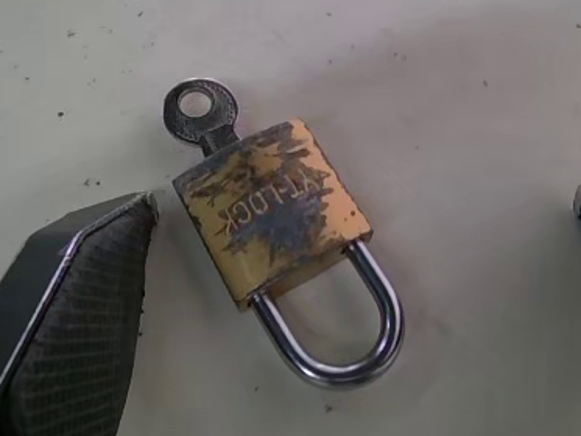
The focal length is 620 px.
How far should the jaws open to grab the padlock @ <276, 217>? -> 2.2cm
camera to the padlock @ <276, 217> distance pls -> 9.3cm
